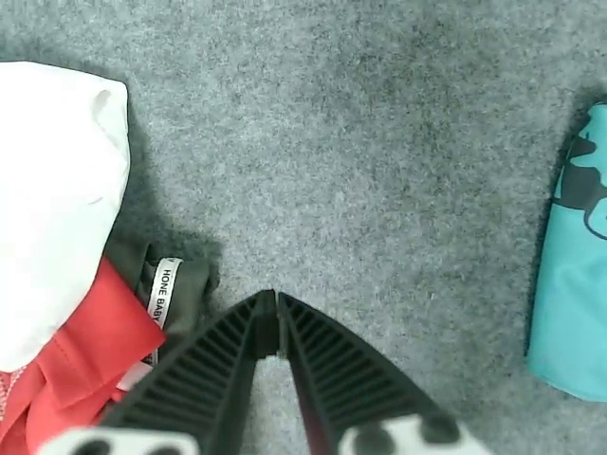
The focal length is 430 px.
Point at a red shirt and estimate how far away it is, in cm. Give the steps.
Position in the image: (62, 392)
Endpoints: (43, 349), (111, 398)
Size in pixels = sqrt((111 - 43)^2 + (398 - 349)^2) = 84 px
Real size ≈ 3.4 cm
Distance from the camera = focal length * real size / size in pixels = 430 * 3.4 / 84 = 17.4 cm
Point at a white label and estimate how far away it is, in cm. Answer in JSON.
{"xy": [163, 284], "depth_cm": 19.6}
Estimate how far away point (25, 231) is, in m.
0.17
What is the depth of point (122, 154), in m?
0.20
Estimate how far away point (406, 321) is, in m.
0.24
